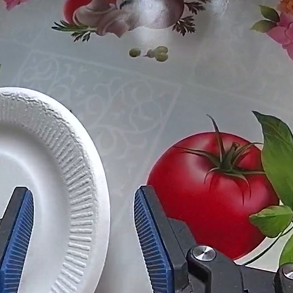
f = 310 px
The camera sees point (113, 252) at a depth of 154 millimeters.
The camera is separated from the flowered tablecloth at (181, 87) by 179 millimeters.
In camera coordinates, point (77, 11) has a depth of 223 millimeters.
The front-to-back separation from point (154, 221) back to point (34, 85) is 103 millimeters.
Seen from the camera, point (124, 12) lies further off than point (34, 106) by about 37 millimeters.
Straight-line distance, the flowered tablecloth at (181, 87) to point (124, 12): 79 millimeters.
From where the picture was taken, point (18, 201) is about 104 millimeters away.
